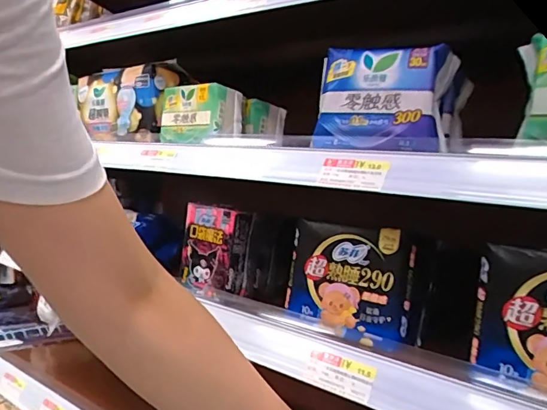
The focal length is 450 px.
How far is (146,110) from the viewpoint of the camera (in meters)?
0.60

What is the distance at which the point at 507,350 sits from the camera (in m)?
0.34

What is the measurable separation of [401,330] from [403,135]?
18.0 centimetres

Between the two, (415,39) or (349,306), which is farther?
(415,39)

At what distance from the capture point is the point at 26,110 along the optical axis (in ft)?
0.81

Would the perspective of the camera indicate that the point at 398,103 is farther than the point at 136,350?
Yes

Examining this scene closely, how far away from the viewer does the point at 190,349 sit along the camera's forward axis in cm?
34.1

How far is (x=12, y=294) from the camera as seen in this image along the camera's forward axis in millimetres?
1257

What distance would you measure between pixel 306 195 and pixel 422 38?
23.5 centimetres

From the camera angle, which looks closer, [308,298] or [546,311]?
[546,311]

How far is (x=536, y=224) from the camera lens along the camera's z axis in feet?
1.10

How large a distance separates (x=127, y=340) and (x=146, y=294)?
3.4cm

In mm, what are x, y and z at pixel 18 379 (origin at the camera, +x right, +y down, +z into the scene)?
(-404, 278, 717)

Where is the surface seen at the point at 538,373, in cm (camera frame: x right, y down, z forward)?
(19.3, 12.3, 32.9)

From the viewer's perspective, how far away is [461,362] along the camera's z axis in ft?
1.19

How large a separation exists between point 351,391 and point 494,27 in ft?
1.18

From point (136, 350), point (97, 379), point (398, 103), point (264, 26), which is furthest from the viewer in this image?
point (97, 379)

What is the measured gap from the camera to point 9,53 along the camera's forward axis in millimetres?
234

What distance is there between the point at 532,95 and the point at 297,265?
261 millimetres

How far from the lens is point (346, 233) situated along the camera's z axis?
1.443ft

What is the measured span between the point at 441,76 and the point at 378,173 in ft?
0.34

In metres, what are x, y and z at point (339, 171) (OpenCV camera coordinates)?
(0.060, -0.031, 0.411)

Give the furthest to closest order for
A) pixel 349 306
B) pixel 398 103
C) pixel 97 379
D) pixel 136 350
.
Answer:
pixel 97 379 → pixel 349 306 → pixel 398 103 → pixel 136 350
